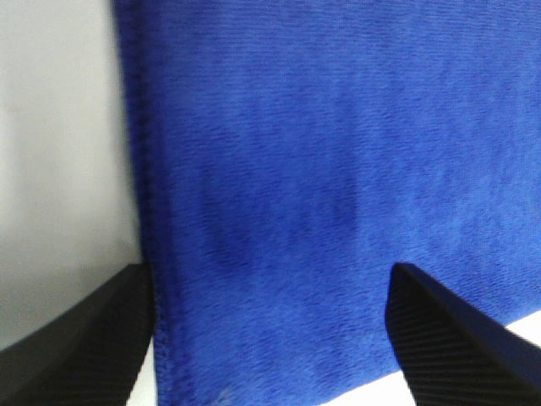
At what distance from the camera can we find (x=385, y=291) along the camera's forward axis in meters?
0.163

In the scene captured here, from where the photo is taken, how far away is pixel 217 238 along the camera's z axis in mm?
127

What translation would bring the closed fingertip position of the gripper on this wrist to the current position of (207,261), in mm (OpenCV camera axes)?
(-19, -8, 6)

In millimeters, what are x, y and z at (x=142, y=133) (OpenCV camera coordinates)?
(-34, -14, 113)

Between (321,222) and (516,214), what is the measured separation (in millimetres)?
106

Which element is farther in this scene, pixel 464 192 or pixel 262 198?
pixel 464 192

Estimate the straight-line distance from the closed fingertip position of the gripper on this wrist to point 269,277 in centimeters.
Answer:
1.7

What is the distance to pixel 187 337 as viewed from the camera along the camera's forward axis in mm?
129

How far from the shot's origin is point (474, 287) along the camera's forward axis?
7.39 inches

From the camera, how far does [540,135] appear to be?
0.189 m

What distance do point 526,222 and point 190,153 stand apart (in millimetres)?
164

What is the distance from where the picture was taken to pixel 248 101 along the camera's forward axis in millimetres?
124

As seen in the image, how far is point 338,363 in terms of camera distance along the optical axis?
15.9 cm

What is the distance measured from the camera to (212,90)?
4.67 inches

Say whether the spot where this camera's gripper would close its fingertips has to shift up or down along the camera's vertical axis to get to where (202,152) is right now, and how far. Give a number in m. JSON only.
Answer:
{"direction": "up", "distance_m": 0.041}

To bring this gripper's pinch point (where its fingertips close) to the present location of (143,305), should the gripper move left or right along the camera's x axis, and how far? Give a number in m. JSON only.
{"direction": "left", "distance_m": 0.033}

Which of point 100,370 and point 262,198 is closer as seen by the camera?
point 100,370

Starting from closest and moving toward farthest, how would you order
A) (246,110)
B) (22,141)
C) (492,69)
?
(22,141) < (246,110) < (492,69)

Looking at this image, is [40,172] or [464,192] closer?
[40,172]

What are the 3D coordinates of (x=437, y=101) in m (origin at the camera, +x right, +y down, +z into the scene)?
(0.063, -0.031, 0.158)

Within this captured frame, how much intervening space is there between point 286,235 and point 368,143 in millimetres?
44

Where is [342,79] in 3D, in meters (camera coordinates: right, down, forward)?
(0.024, -0.035, 0.137)

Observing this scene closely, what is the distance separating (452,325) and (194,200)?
0.073m

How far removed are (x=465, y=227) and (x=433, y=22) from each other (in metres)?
0.084

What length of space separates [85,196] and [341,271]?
9.0 centimetres

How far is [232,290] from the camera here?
133 mm

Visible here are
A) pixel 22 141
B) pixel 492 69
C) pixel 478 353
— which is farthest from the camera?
pixel 492 69
